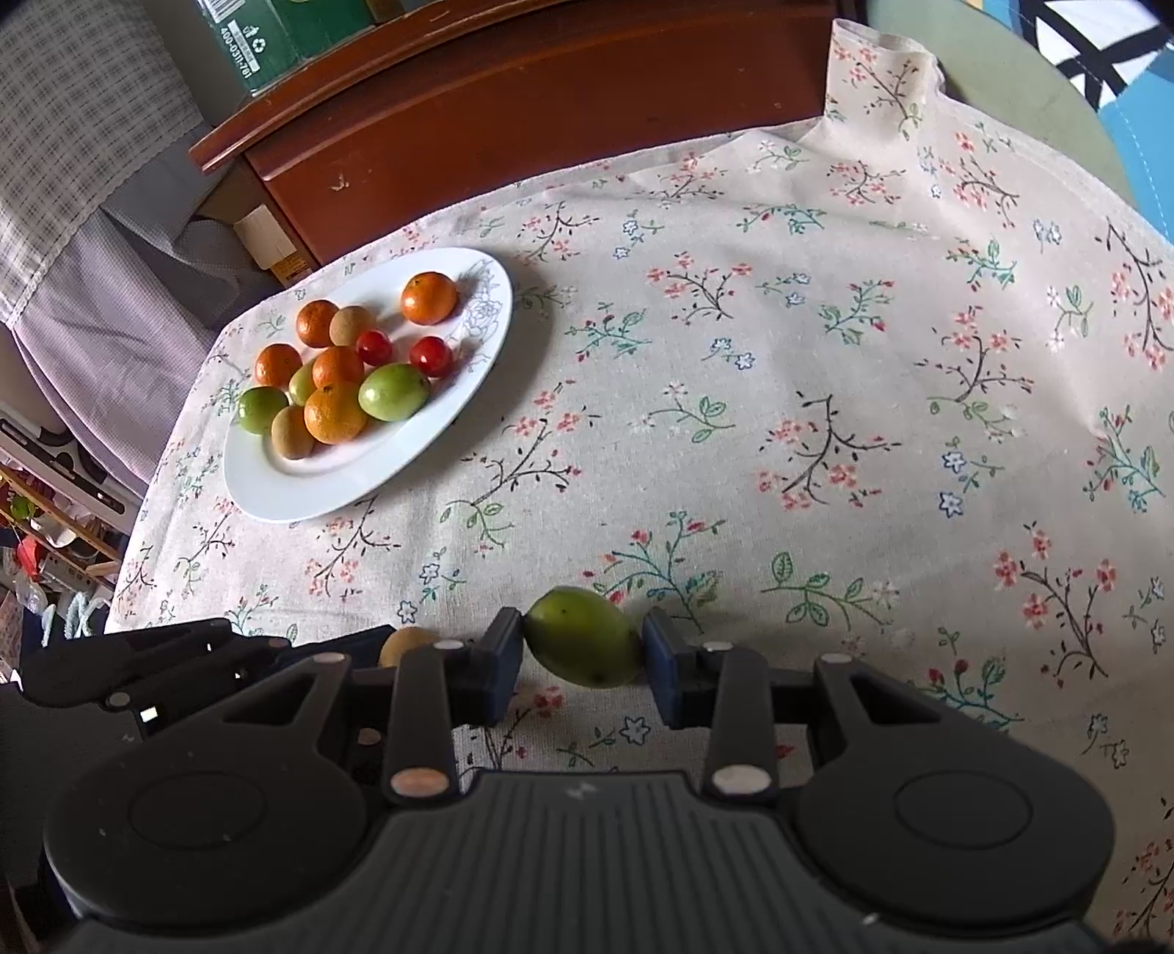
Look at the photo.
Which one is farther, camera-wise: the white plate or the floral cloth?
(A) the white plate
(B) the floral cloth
(A)
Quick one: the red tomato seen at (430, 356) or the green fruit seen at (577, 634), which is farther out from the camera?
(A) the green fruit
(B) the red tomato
(B)
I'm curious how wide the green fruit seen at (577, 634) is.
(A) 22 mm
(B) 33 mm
(B)
